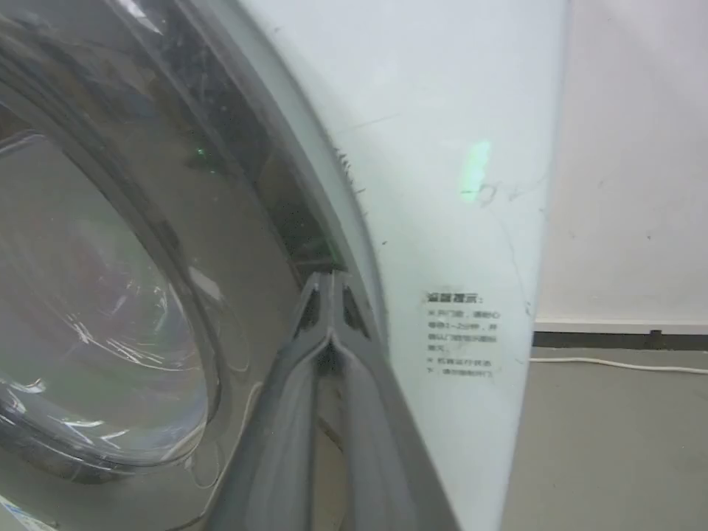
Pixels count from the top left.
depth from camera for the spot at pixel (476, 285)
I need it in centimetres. Somewhere near 15.1 centimetres.
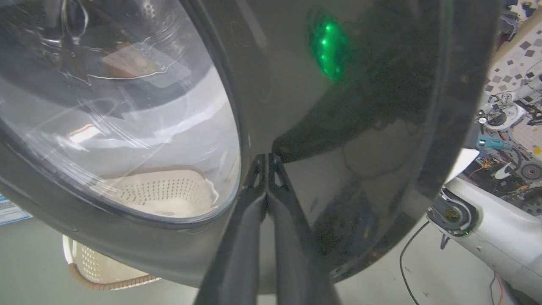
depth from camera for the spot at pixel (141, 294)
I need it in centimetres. Somewhere near 45.3 centimetres.
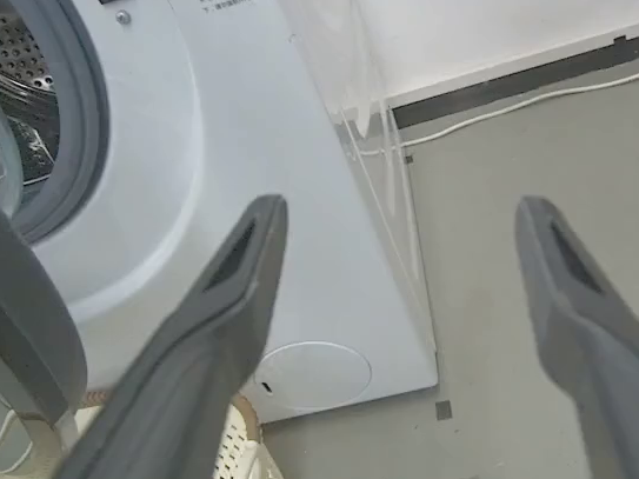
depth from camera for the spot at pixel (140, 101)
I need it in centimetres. Somewhere near 40.5 centimetres.
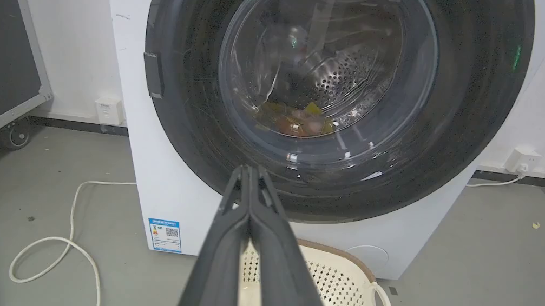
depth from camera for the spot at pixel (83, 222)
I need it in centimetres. Somewhere near 68.4 centimetres.
